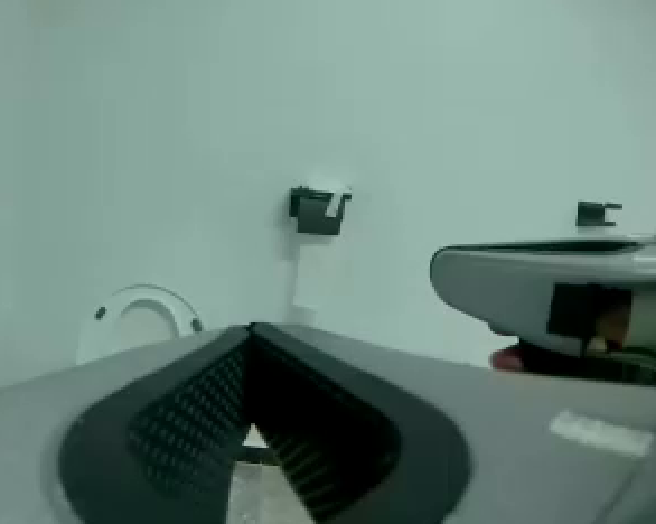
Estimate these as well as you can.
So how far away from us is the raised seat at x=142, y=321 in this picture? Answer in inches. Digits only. 31.9
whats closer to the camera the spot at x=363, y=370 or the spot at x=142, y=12 spot at x=363, y=370
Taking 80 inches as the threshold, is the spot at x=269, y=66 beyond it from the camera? No.
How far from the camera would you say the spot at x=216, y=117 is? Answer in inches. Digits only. 37.6
